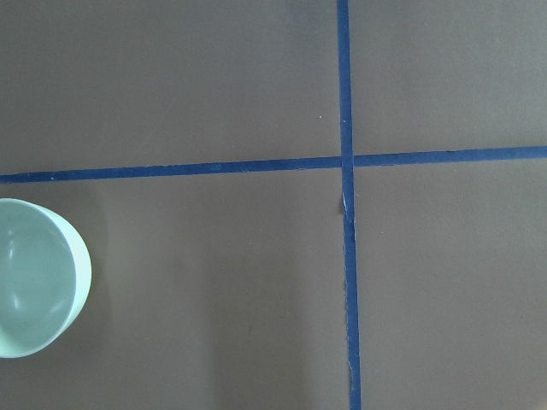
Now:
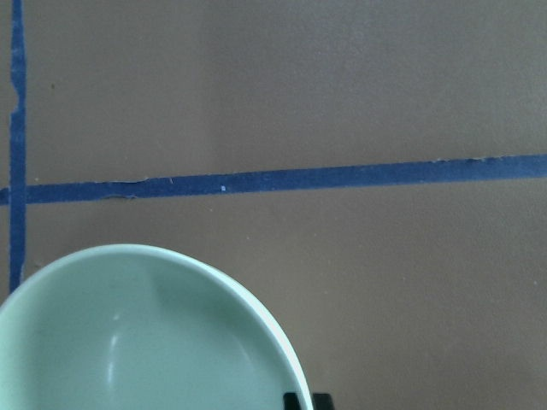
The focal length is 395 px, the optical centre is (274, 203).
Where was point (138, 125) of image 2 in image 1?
[12, 146]
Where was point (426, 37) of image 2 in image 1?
[145, 105]
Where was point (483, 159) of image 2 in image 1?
[168, 165]
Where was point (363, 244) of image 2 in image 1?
[115, 206]
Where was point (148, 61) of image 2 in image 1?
[17, 113]
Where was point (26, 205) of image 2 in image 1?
out of view
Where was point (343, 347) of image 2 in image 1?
[105, 254]
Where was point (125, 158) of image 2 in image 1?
[6, 163]
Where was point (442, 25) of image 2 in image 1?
[152, 99]
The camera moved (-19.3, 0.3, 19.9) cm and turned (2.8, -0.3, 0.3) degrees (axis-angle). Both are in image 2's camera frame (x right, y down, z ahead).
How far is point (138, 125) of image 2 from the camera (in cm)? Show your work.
Same point in image 1: (12, 146)
Lens distortion: small
Corrected for the turn = (12, 146) rotated by (-2.8, 0.3, -0.3) degrees = (16, 167)
Shift in x = 16 − 138 = -122 px
Pixels from centre = 16 − 274 = -258 px
Depth = (focal length × move right − pixels from centre × move ahead) ÷ shift = (395 × (-19.3) − (-258) × 19.9) ÷ (-122) = (-7623.5 − (-5134.2)) ÷ (-122) = -2489.3 ÷ (-122) = 20.4 cm
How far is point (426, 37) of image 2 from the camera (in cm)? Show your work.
Same point in image 1: (145, 105)
Lens distortion: small
Corrected for the turn = (145, 105) rotated by (-2.8, 0.3, -0.3) degrees = (148, 126)
Shift in x = 148 − 426 = -278 px
Pixels from centre = 148 − 274 = -126 px
Depth = (focal length × move right − pixels from centre × move ahead) ÷ shift = (395 × (-19.3) − (-126) × 19.9) ÷ (-278) = (-7623.5 − (-2507.4)) ÷ (-278) = -5116.1 ÷ (-278) = 18.4 cm
